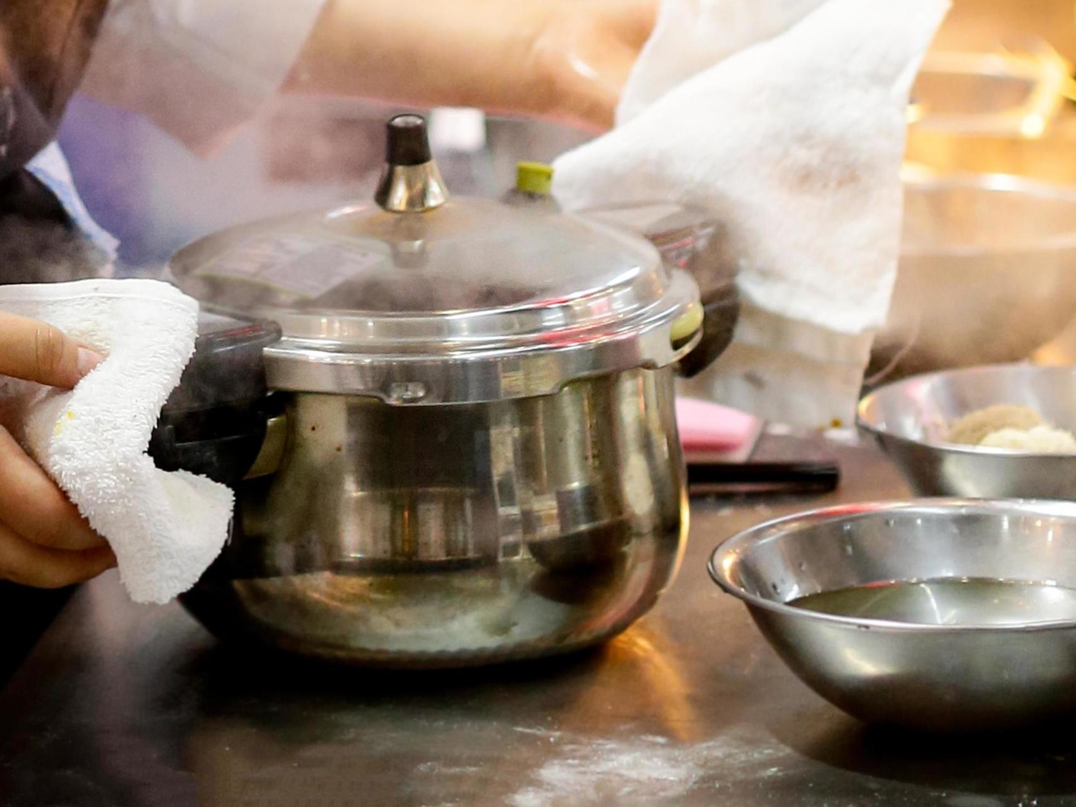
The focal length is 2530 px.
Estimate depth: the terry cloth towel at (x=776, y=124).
around 1309 millimeters

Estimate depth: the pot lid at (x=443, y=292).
around 1093 millimeters

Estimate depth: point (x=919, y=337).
around 1563 millimeters

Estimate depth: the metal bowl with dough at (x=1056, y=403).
around 1383 millimeters

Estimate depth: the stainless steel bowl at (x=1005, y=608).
around 1098 millimeters

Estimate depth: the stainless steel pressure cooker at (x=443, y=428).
around 1086 millimeters

